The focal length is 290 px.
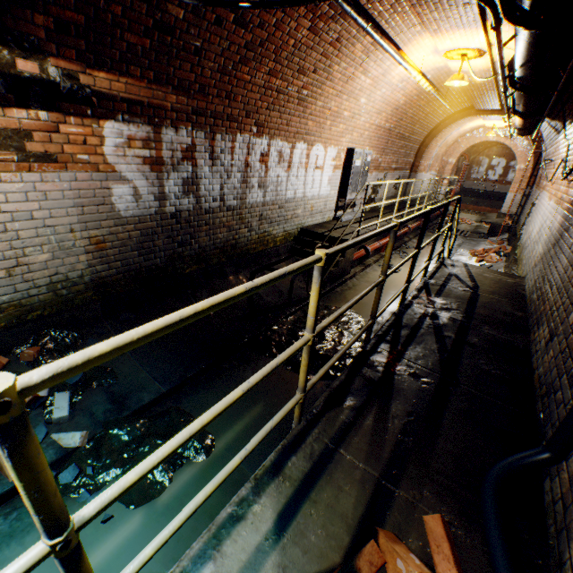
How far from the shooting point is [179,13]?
10.1 ft

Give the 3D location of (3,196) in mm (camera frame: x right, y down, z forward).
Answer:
(-2706, -859, 2736)

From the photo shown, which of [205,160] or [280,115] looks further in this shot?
[280,115]

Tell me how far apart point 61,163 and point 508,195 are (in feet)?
65.9

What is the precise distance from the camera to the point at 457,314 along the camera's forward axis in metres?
3.67

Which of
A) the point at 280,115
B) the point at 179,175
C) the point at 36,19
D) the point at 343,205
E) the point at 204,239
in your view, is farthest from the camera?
the point at 343,205

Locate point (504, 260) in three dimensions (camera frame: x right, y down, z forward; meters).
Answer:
(6.02, -0.70, 7.91)

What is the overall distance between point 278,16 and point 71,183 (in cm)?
336

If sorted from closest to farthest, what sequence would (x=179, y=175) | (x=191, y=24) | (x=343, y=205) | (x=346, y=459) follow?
1. (x=346, y=459)
2. (x=191, y=24)
3. (x=179, y=175)
4. (x=343, y=205)

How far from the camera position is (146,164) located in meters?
3.69

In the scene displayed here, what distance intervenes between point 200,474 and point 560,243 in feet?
15.7

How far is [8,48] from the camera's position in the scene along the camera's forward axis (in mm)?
2379

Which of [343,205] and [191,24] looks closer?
[191,24]

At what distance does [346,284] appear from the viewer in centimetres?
672

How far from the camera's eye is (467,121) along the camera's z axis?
526 inches

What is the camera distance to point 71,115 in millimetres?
2910

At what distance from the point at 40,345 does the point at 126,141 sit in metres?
2.51

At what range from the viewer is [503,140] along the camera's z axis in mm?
15461

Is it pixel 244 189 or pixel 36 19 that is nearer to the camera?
pixel 36 19

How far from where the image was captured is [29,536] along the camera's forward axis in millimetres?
2086

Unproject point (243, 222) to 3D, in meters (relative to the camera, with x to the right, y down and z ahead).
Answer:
(-0.83, -1.22, 5.47)

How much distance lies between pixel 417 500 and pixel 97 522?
2.35 metres

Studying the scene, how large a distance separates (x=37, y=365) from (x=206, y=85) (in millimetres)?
3965
